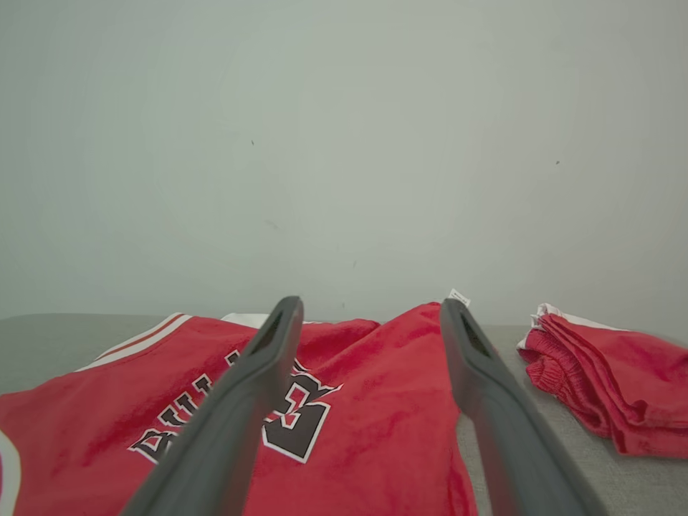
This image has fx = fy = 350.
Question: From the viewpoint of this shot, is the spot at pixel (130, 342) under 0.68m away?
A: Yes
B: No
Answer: A

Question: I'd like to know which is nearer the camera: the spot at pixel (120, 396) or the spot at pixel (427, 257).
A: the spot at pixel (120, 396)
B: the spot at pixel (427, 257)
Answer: A

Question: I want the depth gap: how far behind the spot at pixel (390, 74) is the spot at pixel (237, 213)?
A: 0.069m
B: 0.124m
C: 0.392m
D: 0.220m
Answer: B

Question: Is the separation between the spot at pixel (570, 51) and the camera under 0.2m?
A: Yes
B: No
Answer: B

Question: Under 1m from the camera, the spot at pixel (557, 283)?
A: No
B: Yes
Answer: B

